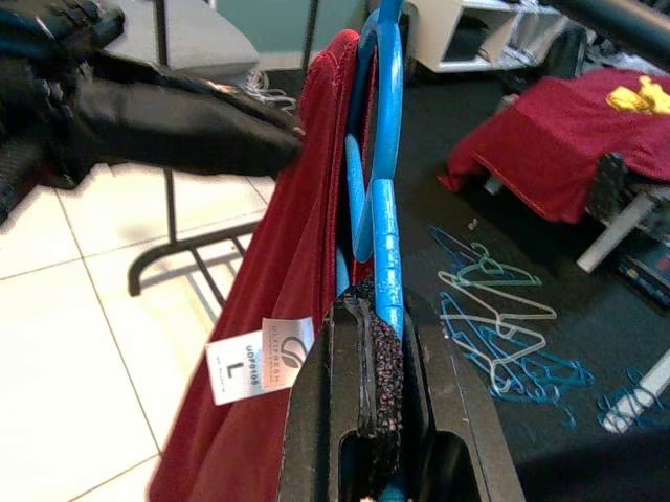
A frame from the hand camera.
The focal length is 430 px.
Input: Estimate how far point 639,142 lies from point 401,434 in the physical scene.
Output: About 135.1 centimetres
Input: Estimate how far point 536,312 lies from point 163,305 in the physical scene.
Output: About 103.1 centimetres
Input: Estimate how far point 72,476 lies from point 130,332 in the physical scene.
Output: About 29.5 centimetres
